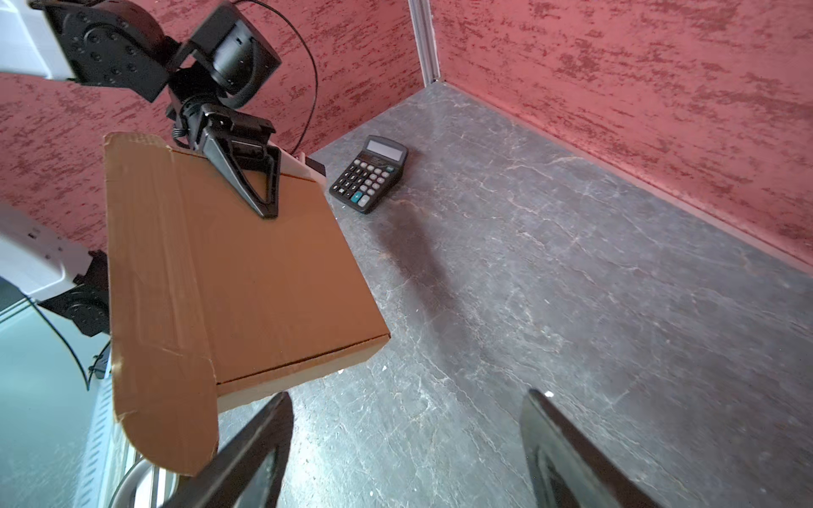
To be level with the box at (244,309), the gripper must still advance 93 mm.
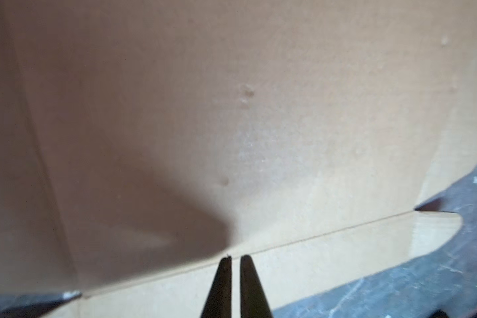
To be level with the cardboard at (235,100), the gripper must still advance 16 mm.
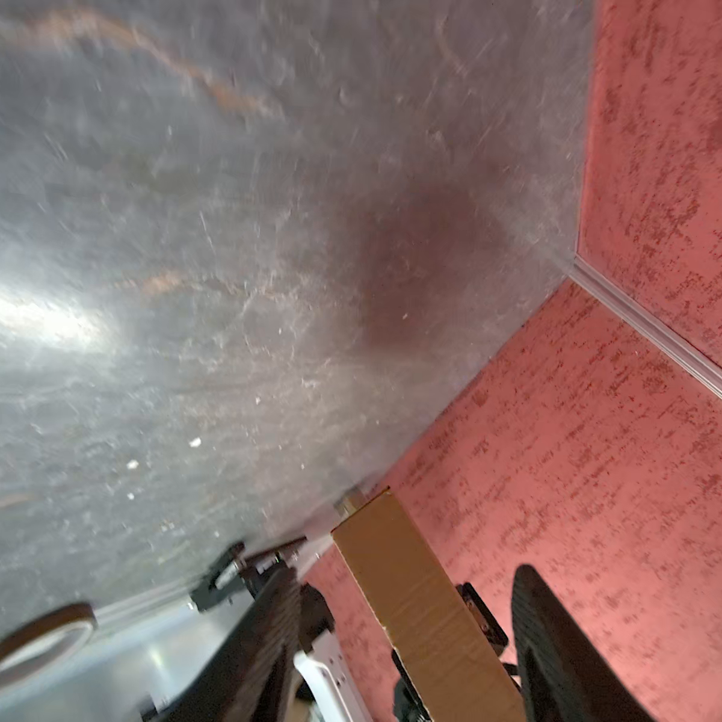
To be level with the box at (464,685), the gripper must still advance 53 mm.
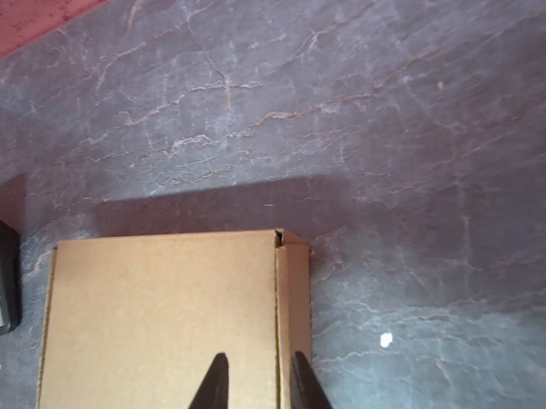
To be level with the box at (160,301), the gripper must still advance 60 mm.
